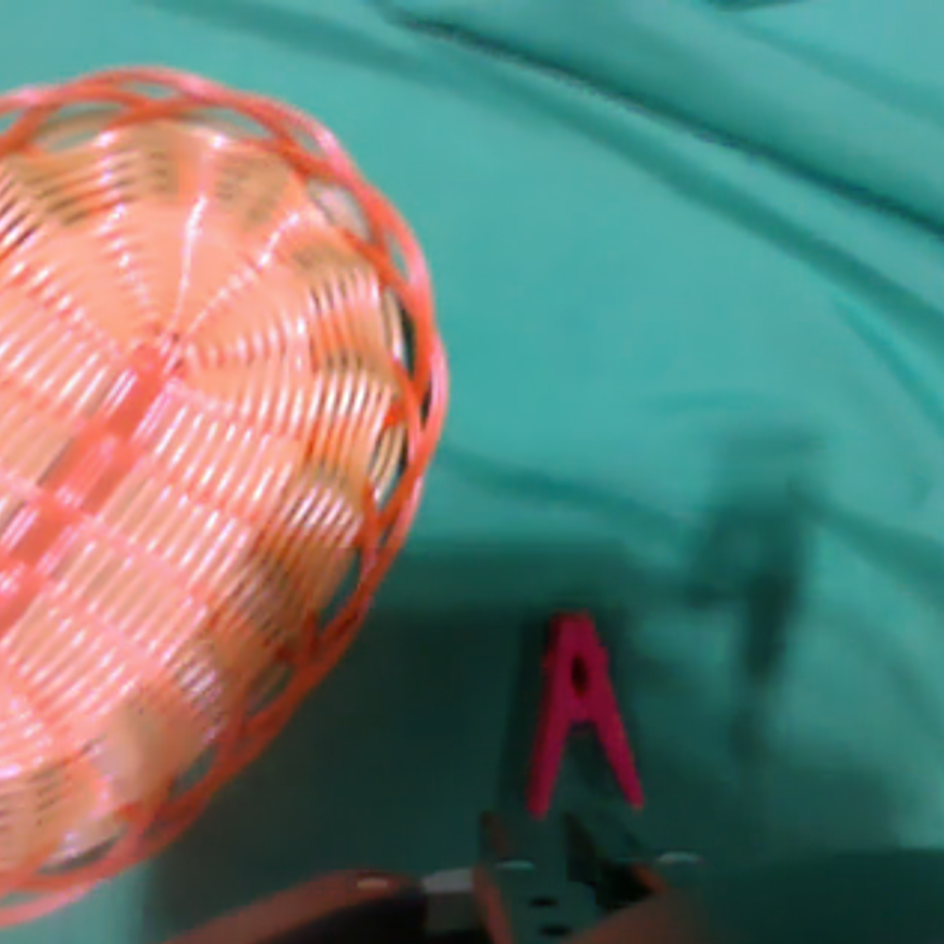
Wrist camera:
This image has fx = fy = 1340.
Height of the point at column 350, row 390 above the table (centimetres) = 1.9
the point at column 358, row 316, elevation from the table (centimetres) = 2.4
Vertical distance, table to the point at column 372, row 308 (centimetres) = 2.6
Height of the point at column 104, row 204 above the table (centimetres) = 1.6
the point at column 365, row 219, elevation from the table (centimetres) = 3.4
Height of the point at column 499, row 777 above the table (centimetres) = 0.0
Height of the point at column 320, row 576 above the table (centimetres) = 2.5
